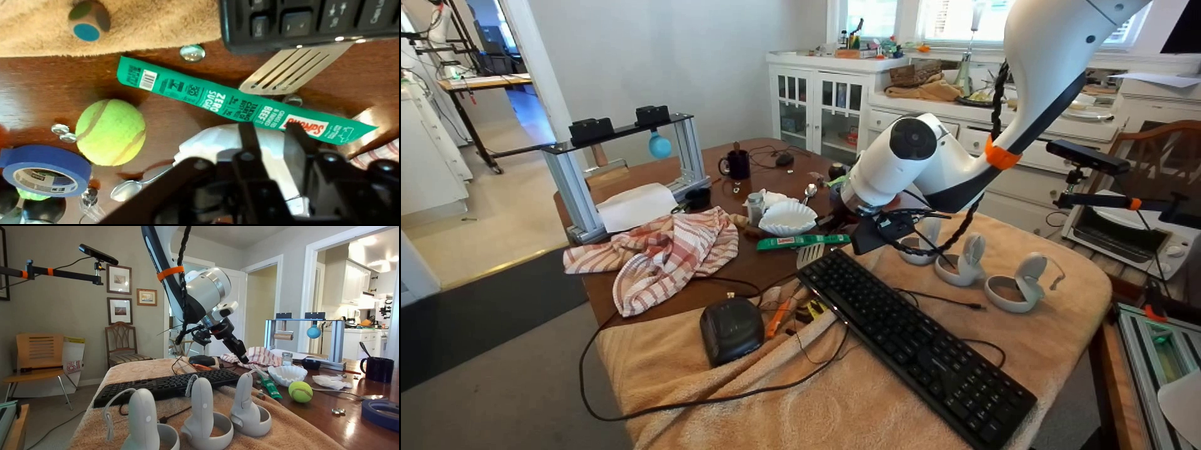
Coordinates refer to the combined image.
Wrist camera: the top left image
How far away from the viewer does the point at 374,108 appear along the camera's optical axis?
311 millimetres

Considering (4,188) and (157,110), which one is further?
(4,188)

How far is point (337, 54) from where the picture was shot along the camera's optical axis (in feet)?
0.794

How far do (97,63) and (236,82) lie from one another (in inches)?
4.70

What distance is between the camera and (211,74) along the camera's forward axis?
0.280 m

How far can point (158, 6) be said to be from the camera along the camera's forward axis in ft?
0.660

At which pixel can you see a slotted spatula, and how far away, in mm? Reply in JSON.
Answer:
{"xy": [294, 70], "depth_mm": 240}

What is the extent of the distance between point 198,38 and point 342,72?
129 millimetres

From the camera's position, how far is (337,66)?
26.0 cm

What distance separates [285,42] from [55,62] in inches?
7.75

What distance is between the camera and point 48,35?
0.790ft

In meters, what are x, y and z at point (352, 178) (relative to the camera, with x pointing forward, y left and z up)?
(0.109, -0.052, -0.022)

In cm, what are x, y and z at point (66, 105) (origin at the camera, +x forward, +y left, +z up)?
(33.5, 13.5, 0.7)

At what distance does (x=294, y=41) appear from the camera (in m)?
0.171

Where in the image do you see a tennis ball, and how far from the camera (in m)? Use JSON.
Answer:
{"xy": [110, 132], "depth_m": 0.286}

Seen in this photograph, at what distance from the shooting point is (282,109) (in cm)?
29.1

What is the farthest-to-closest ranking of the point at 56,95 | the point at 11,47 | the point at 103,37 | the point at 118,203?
the point at 118,203
the point at 56,95
the point at 11,47
the point at 103,37

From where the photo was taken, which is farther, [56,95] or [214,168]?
[56,95]

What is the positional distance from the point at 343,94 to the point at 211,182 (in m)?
0.222

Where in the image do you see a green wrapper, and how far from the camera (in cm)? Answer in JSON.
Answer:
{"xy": [242, 103], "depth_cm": 28.7}
